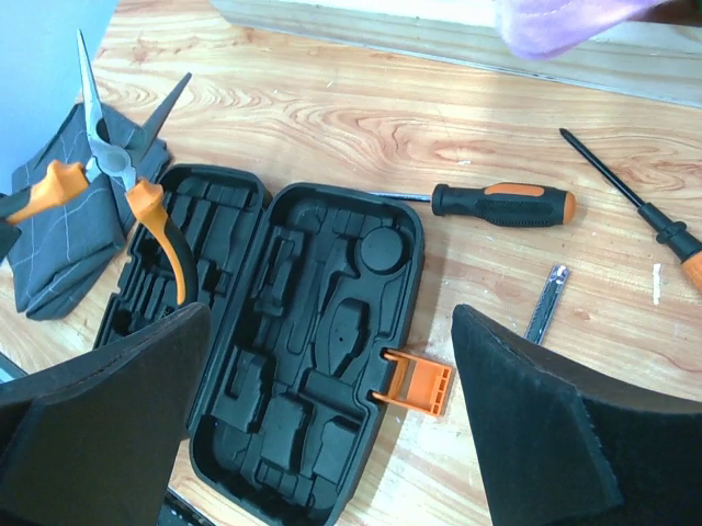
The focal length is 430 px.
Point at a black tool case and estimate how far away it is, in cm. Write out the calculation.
Position in the image: (310, 273)
Endpoints: (242, 506), (297, 184)
Apparent size = √((297 - 242)² + (506 - 184)²) = 327 px
Physical size ≈ 25.3 cm
Distance from the camera = focal length × physical size / apparent size = 430 × 25.3 / 327 = 33.3 cm
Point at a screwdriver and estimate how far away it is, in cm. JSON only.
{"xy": [674, 235], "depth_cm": 25.7}
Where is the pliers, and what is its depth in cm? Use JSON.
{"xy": [64, 181], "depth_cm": 19.8}
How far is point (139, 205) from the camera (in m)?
0.226
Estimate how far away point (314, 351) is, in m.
0.345
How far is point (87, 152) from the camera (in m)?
0.520
